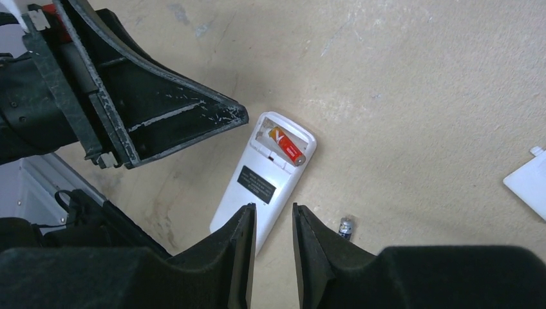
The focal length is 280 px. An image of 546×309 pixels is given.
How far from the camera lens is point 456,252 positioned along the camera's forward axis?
0.03 meters

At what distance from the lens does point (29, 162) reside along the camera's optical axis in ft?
1.65

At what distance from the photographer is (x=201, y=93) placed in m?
0.18

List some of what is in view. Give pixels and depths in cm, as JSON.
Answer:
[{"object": "remote", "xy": [264, 180], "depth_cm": 23.2}]

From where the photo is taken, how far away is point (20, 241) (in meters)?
0.28

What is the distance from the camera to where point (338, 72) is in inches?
8.48

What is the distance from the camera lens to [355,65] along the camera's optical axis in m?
0.21

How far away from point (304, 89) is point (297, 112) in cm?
2.0

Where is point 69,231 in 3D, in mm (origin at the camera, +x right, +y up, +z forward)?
(-257, -90, 340)

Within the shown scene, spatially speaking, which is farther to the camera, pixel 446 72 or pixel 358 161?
pixel 358 161

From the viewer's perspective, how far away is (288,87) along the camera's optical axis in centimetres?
23.8

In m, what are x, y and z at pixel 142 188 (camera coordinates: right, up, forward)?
(-0.168, -0.037, 0.344)

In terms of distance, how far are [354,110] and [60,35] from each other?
0.623ft

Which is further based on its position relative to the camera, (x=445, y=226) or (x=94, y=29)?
(x=445, y=226)

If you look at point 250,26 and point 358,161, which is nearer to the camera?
point 358,161

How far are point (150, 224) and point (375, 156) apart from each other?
277mm

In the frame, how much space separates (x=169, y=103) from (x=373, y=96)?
0.14 m

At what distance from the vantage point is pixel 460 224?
0.591ft
